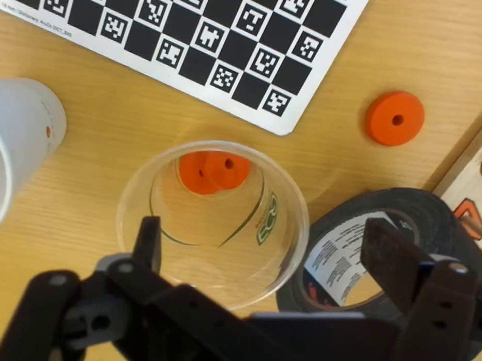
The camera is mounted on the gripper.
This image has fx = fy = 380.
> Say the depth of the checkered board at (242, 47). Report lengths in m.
I'd estimate 0.247m.
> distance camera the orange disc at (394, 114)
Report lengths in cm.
Depth: 25.7cm.
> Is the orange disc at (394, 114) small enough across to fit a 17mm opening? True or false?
False.
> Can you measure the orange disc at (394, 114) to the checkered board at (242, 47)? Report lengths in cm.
About 11.4cm.
